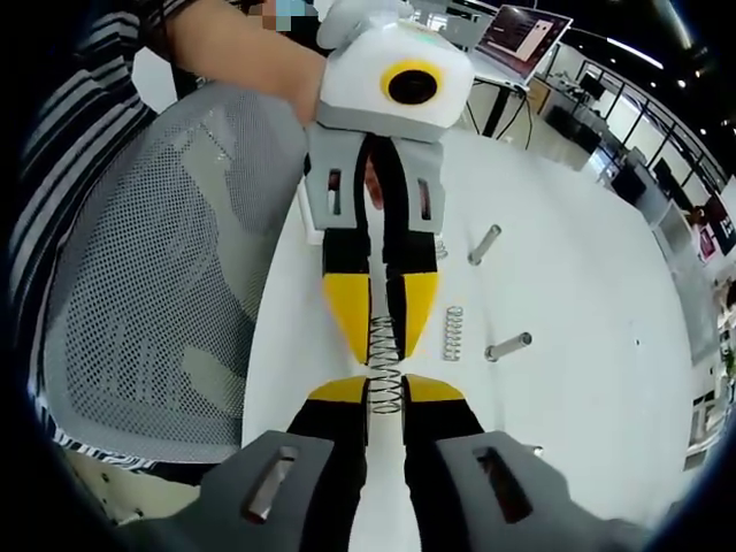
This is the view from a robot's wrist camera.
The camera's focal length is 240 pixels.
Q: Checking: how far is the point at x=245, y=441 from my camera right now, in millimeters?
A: 145 millimeters
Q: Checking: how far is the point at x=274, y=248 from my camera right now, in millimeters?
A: 276 millimeters
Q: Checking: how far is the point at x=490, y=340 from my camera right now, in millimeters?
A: 218 millimeters
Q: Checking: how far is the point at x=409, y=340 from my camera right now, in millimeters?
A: 122 millimeters
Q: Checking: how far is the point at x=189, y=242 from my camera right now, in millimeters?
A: 172 millimeters
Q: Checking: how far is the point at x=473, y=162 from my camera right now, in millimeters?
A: 386 millimeters
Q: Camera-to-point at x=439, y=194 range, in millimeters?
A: 136 millimeters
